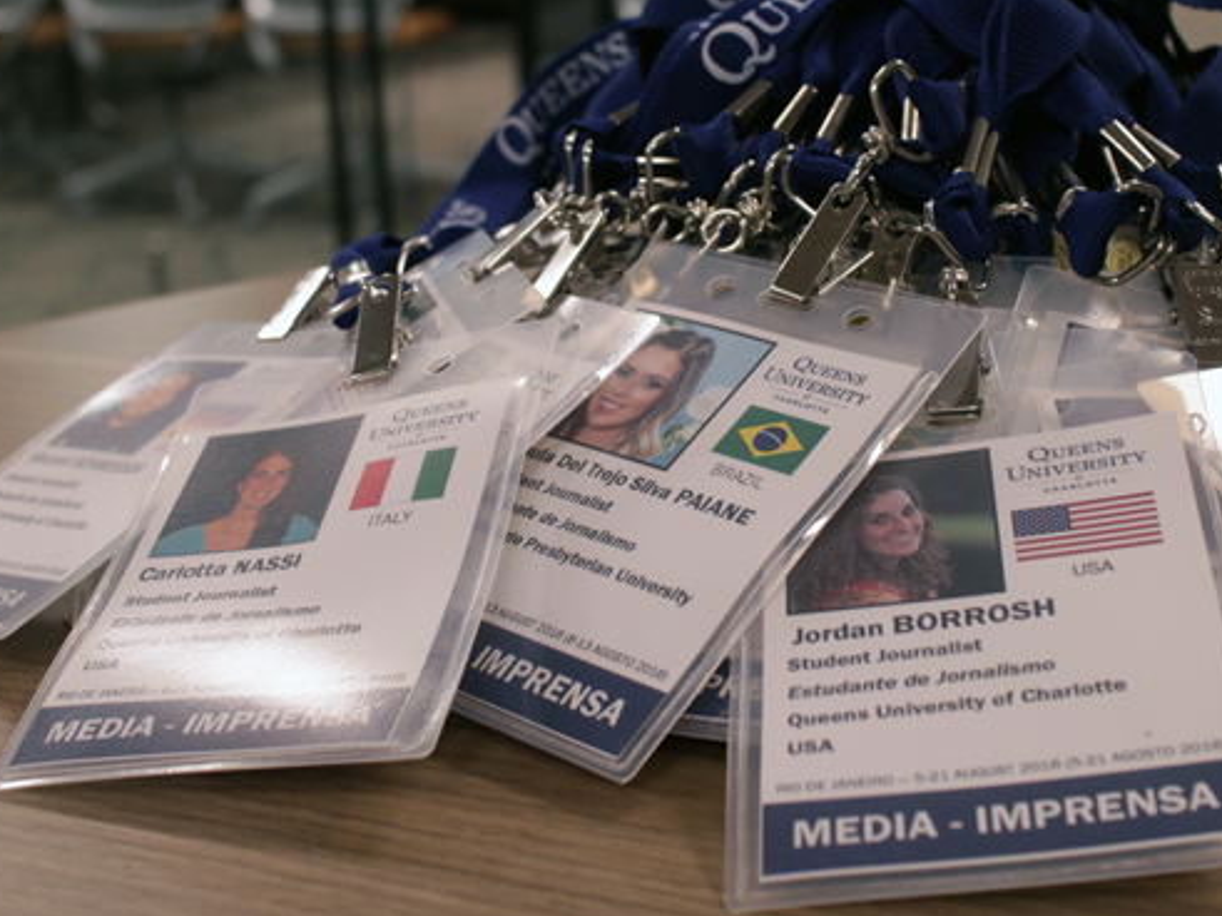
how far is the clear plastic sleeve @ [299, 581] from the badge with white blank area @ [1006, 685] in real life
Approximately 14.7 cm.

